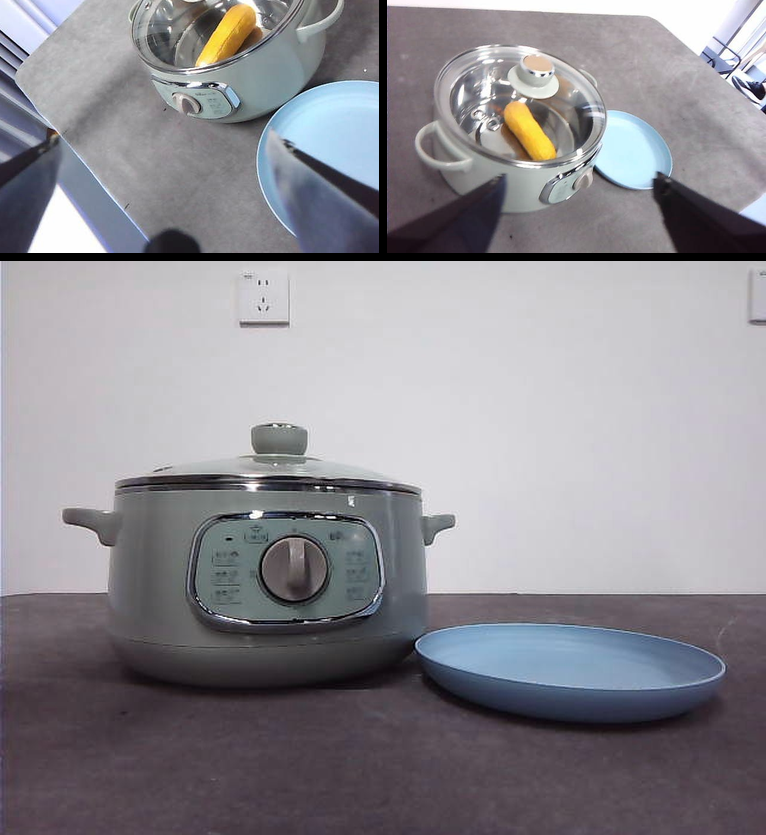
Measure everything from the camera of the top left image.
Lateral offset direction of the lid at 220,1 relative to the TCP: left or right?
Confirmed: right.
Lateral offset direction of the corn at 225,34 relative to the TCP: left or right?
Confirmed: right.
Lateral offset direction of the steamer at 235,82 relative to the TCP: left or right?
Confirmed: right.
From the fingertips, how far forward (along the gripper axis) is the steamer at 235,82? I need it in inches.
9 in along the approach axis.
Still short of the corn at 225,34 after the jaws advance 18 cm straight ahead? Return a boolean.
true
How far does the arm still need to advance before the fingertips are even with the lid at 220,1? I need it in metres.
Roughly 0.42 m.
